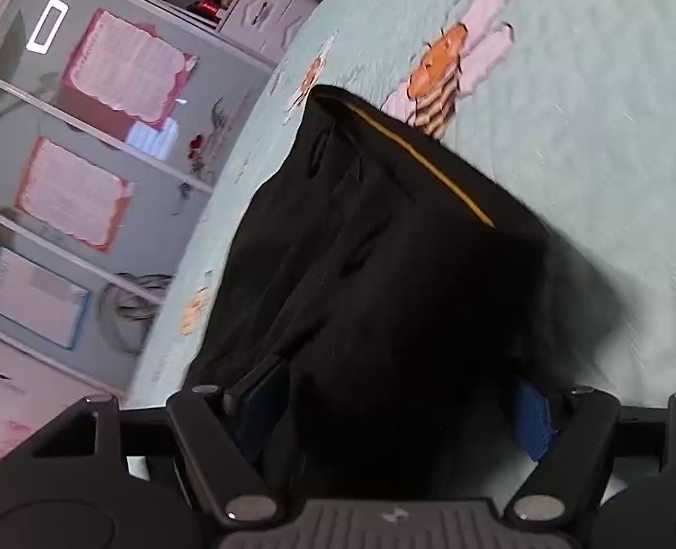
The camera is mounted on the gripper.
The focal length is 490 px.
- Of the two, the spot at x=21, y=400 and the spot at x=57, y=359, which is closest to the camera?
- the spot at x=21, y=400
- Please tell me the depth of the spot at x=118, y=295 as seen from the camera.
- 8.0 feet
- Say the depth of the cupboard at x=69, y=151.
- 7.0 feet
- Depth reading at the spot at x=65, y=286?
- 7.6 feet
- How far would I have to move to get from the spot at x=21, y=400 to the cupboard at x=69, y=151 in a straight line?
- 4.2 feet
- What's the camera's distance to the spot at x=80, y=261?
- 7.6 feet
